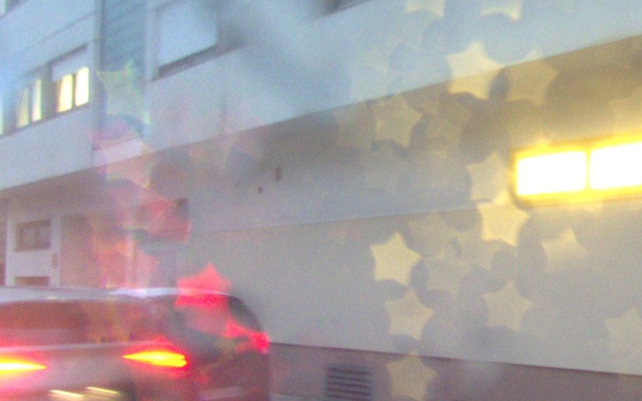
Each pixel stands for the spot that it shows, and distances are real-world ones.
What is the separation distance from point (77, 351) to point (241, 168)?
27.6 feet

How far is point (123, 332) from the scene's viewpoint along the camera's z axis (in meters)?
5.06

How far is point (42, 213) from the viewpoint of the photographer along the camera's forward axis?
19.8m

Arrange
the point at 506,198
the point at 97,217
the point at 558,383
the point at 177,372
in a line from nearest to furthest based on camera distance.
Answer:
the point at 177,372
the point at 558,383
the point at 506,198
the point at 97,217

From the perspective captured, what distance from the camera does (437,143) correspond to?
955 centimetres

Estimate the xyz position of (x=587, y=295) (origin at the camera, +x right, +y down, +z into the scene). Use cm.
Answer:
(288, 97, 753)

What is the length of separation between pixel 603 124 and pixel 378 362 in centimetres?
445

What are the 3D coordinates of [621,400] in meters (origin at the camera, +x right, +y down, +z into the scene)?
(3.13, 2.01, 7.04)

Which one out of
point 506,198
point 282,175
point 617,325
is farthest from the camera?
point 282,175

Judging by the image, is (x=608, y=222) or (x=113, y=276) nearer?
(x=608, y=222)

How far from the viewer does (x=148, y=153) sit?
13830 mm

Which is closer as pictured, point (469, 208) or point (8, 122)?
point (469, 208)

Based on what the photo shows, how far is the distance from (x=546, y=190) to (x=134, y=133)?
8.55 meters

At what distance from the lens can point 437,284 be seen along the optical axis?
9.23m

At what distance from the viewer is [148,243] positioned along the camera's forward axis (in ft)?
51.5

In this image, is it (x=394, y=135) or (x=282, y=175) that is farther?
(x=282, y=175)

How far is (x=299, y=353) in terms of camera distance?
1139cm

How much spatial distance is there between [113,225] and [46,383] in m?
15.5

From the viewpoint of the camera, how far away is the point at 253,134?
1197 centimetres

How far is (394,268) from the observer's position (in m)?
9.88

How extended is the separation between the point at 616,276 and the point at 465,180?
2436mm

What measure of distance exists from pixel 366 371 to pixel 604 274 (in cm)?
395

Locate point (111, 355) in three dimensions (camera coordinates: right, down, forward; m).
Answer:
(-1.33, 0.99, 4.95)
